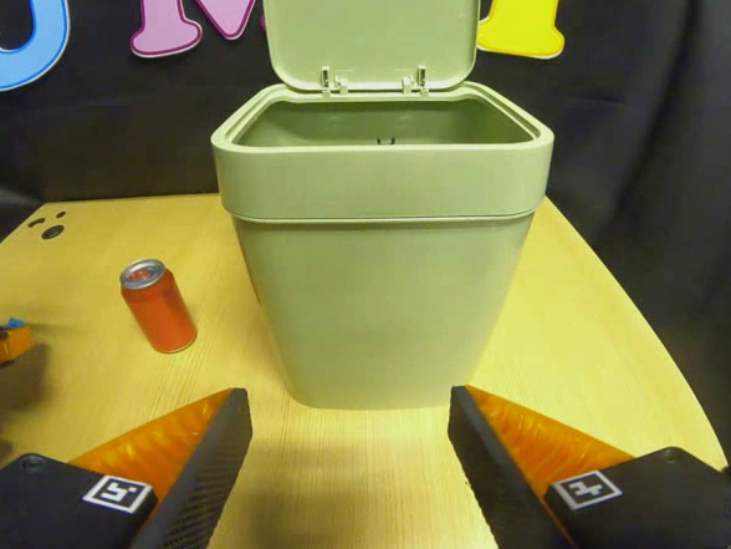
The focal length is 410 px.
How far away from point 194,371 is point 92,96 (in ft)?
1.748

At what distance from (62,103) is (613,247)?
3.661ft

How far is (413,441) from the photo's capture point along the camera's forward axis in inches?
13.40

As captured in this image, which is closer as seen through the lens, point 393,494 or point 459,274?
point 459,274

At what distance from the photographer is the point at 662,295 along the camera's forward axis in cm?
62.7

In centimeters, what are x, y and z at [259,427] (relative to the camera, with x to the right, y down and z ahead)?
(-10.0, 17.2, 35.5)

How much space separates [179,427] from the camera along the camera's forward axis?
110 millimetres

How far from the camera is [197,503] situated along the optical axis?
0.262ft

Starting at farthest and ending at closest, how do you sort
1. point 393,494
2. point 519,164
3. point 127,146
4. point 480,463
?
point 127,146 → point 393,494 → point 519,164 → point 480,463

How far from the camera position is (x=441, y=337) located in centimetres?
28.0

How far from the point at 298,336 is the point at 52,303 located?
0.482 metres

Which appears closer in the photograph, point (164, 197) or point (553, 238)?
point (553, 238)

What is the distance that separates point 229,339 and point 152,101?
1.463 feet

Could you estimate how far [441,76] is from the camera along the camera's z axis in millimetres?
316

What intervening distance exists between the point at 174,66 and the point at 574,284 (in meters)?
0.675

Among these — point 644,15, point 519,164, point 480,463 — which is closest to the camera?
point 480,463

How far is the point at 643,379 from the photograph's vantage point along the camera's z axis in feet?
1.164

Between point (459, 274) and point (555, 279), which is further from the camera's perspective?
point (555, 279)

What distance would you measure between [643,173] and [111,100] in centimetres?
97.2

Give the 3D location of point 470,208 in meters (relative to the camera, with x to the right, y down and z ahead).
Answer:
(0.055, -0.037, 0.199)

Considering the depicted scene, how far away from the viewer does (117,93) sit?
0.498m

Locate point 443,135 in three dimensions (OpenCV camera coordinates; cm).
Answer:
(7.6, -14.8, 35.4)

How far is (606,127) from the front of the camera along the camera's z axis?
0.569m
